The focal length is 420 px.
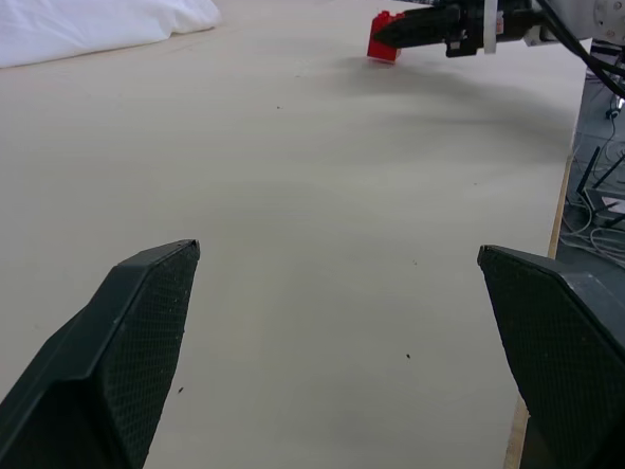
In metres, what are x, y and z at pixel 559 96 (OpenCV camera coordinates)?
(0.225, -0.126, 0.375)

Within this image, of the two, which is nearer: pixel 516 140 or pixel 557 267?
pixel 557 267

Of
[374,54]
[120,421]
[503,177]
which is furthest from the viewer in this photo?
[374,54]

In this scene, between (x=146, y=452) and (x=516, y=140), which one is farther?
(x=516, y=140)

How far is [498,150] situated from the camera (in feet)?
0.979

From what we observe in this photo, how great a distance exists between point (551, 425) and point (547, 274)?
1.04 inches

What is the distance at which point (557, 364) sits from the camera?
0.235ft

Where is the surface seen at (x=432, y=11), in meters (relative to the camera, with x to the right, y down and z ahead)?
(0.107, -0.201, 0.370)

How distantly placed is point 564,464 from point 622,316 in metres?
0.027

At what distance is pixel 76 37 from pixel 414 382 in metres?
0.455

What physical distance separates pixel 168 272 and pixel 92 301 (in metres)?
0.017

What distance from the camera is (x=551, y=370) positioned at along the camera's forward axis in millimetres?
73

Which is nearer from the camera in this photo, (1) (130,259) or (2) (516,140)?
(1) (130,259)

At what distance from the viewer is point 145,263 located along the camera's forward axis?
0.079m

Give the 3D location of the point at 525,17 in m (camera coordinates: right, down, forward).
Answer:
(0.176, -0.180, 0.340)

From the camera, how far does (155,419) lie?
0.075 metres

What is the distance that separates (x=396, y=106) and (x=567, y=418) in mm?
314

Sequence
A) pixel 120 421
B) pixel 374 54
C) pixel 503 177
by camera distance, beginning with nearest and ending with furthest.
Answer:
pixel 120 421 → pixel 503 177 → pixel 374 54

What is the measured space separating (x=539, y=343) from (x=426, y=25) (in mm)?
371

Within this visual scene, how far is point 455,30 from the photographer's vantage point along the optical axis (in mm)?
365

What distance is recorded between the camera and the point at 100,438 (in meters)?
0.061

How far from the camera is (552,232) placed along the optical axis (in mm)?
228

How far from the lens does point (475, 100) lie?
36.3 centimetres
